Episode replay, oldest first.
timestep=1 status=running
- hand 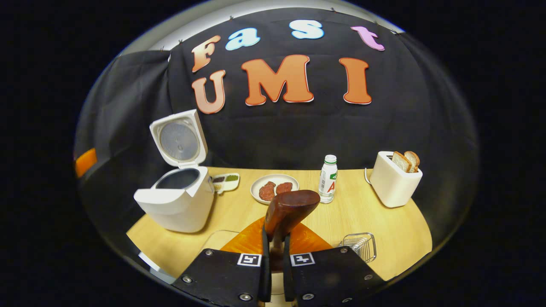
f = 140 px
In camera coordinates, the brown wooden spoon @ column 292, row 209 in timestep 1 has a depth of 0.076 m.
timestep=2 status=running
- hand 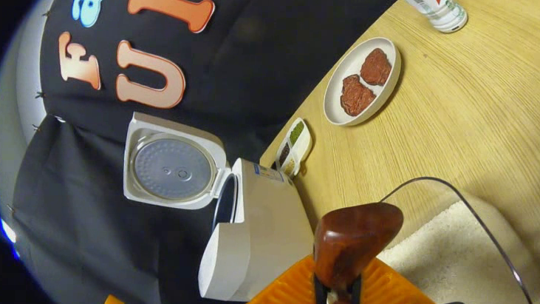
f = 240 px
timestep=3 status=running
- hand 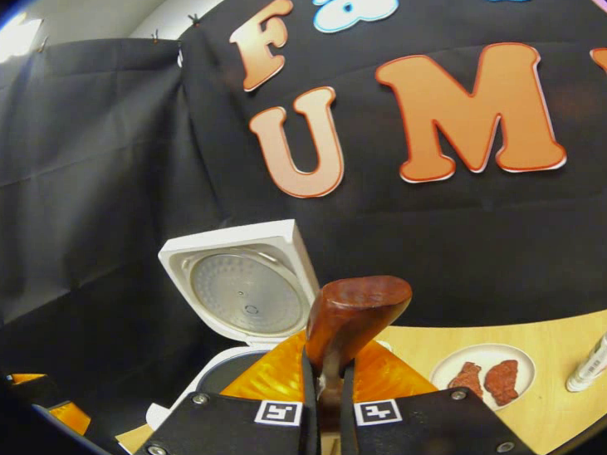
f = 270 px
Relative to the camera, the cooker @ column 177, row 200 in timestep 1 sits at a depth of 0.248 m.
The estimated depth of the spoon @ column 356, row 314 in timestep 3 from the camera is 0.077 m.
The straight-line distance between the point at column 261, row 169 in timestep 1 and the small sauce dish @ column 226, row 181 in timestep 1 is 0.200 m.
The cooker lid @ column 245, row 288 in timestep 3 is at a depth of 0.326 m.
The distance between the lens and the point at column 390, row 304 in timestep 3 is 0.076 m.
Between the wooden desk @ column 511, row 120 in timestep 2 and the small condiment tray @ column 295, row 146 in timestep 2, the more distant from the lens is the small condiment tray.
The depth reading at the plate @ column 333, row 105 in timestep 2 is 0.452 m.
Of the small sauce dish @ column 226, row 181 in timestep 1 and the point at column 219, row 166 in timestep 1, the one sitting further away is the point at column 219, row 166 in timestep 1.
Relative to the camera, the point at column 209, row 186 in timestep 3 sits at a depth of 0.866 m.
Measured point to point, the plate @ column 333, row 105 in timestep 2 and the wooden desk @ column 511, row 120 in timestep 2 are 0.338 m apart.
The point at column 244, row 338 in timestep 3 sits 0.380 m from the camera.
